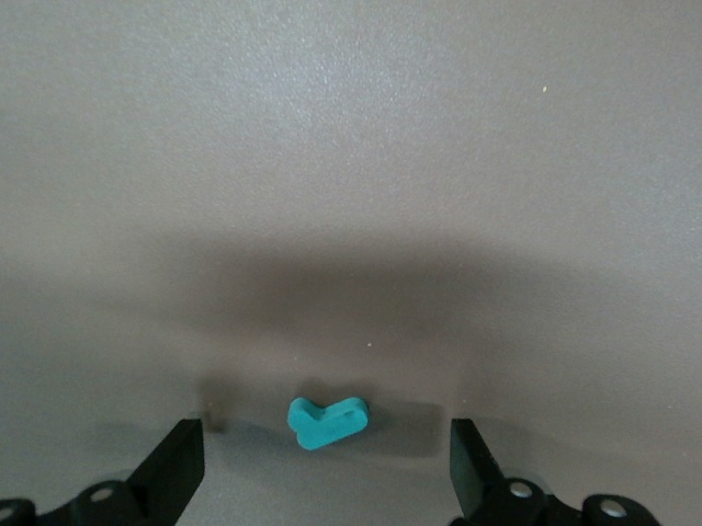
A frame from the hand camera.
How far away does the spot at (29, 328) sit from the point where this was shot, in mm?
144 mm
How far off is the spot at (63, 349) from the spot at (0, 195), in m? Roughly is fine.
0.05 m
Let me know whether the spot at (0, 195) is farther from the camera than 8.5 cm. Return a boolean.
true
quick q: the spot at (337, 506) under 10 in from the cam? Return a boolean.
true
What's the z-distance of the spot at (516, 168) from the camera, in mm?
136 mm
